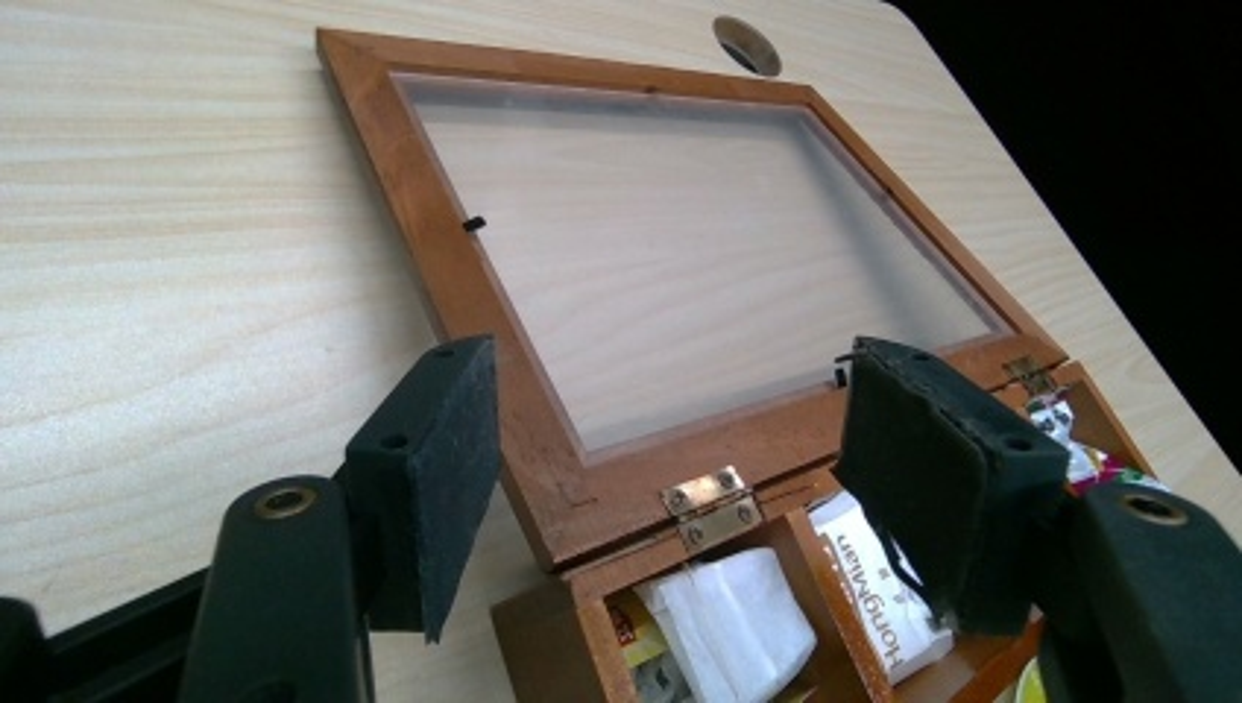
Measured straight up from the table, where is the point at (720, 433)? 4.6 centimeters
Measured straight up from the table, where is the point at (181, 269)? 0.0 centimeters
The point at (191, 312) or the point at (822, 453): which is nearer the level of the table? The point at (191, 312)
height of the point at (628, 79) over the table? 1.5 centimeters
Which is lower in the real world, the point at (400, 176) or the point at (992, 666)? The point at (400, 176)
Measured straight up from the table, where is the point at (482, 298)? 3.6 centimeters
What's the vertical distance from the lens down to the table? 17.3 centimeters
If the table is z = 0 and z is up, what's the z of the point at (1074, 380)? 5.2 centimeters
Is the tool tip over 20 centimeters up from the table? Nope
